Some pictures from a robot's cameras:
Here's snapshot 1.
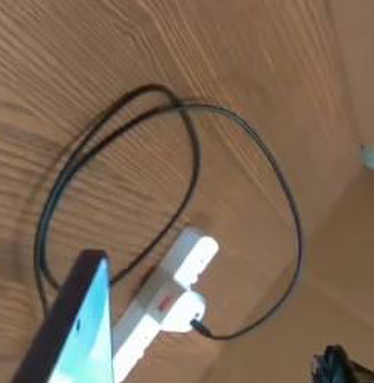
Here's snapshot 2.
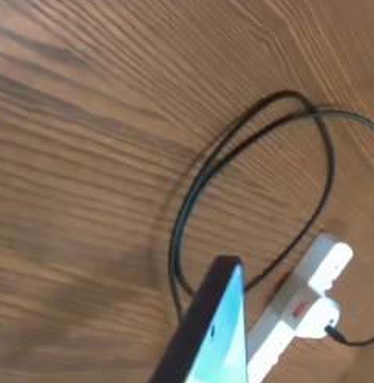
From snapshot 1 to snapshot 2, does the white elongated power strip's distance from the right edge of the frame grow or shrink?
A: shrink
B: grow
A
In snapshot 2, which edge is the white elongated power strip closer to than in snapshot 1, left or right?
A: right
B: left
A
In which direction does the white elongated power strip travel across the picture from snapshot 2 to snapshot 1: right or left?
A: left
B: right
A
